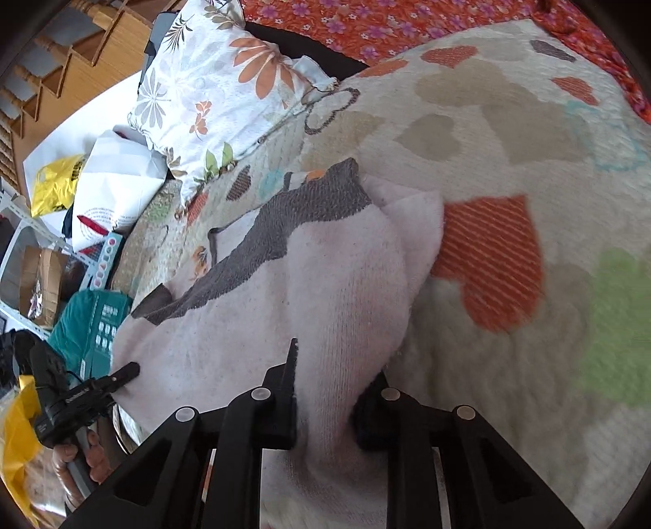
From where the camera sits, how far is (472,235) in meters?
0.14

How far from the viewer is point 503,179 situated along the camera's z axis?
13.4cm

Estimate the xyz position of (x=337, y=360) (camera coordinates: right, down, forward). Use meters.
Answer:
(0.006, 0.030, 0.090)

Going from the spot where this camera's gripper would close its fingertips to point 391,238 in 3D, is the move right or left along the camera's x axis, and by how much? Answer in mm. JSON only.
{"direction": "right", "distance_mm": 36}

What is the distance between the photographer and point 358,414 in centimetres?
7.3

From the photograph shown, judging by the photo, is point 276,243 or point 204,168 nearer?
point 276,243

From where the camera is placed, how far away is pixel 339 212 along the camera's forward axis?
0.526ft

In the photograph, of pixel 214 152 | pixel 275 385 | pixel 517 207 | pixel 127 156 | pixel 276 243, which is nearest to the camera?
pixel 275 385

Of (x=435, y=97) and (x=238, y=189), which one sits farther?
(x=238, y=189)

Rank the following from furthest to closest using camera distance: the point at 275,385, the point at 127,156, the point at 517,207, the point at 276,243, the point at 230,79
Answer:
the point at 127,156
the point at 230,79
the point at 276,243
the point at 517,207
the point at 275,385

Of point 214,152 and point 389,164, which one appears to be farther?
point 214,152

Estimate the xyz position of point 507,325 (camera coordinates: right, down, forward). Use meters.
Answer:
(0.098, 0.024, 0.103)

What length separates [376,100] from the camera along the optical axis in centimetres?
24.9

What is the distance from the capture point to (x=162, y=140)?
1.524 ft

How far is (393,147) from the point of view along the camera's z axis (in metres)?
0.20

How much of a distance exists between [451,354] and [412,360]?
2.2 centimetres

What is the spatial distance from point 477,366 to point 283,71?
0.48m

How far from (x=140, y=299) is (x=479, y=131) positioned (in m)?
0.69

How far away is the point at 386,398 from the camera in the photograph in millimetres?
75

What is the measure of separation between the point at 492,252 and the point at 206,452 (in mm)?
170

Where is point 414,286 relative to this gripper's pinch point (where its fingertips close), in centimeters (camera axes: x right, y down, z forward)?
(5.0, -3.3, 0.3)

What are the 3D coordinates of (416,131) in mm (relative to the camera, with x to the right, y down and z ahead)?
(91, -143, 198)

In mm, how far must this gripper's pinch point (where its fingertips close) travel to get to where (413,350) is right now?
51

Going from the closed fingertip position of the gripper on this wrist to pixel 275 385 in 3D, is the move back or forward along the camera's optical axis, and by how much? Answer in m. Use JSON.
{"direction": "back", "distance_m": 0.044}

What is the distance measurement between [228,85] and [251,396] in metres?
0.48

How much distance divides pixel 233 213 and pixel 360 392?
34.5cm

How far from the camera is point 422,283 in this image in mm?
133
